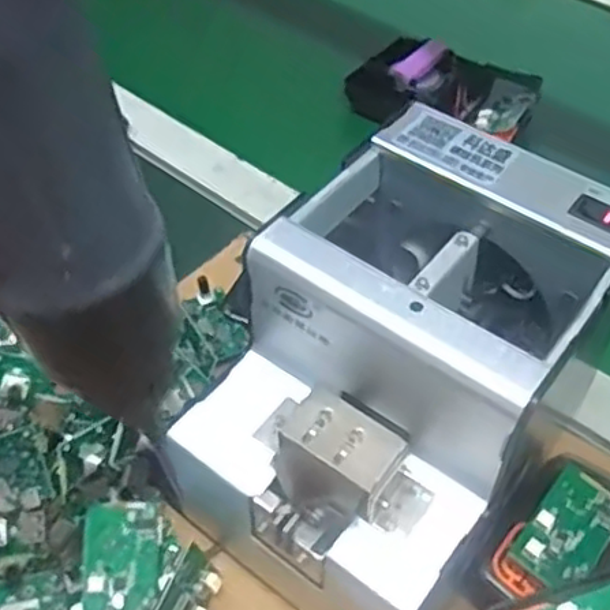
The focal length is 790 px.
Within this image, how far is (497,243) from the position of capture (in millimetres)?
345

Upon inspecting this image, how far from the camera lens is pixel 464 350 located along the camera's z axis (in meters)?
0.27

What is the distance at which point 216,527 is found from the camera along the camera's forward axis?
1.241 ft

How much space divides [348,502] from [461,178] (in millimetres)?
141

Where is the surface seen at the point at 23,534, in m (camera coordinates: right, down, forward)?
(-0.119, 0.097, 0.347)

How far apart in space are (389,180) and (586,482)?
16.2cm

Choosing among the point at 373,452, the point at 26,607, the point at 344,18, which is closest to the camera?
the point at 373,452

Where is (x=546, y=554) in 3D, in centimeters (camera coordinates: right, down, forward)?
(10.0, 10.3, 32.6)

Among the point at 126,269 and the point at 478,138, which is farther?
the point at 478,138

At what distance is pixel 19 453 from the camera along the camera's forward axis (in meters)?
0.34

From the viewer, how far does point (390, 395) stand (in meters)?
0.33

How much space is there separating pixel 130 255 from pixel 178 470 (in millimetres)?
255

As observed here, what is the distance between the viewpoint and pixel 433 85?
23.54 inches

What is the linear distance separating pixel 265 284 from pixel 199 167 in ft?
0.91

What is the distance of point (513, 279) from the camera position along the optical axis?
0.35m

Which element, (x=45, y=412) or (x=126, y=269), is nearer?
(x=126, y=269)

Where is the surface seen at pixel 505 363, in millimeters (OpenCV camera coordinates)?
(69, 20, 269)

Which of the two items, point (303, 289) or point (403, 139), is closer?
point (303, 289)

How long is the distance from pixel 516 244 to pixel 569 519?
12.1cm

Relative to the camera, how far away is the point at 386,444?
0.29 m

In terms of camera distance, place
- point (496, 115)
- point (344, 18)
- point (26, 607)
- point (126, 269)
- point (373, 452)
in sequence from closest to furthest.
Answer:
1. point (126, 269)
2. point (373, 452)
3. point (26, 607)
4. point (496, 115)
5. point (344, 18)

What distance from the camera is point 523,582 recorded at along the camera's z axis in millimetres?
329

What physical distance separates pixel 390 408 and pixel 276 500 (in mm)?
60
